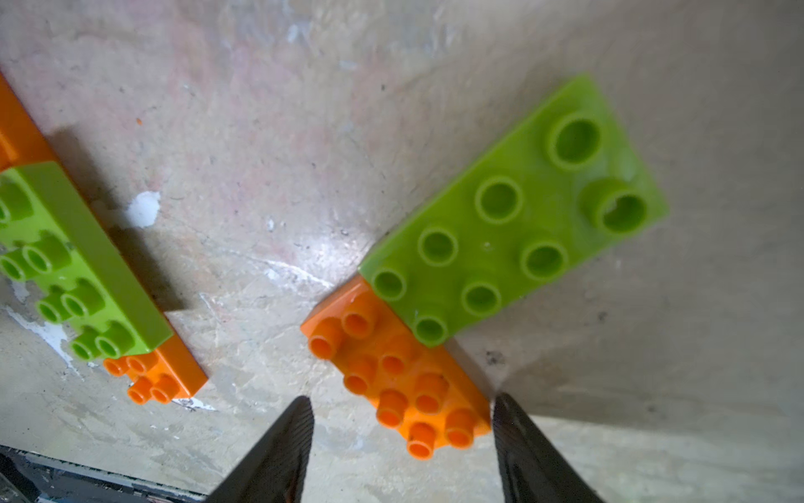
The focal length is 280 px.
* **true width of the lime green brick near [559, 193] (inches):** 1.1
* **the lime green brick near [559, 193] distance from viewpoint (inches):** 2.2
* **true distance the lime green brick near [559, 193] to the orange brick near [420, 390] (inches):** 2.5
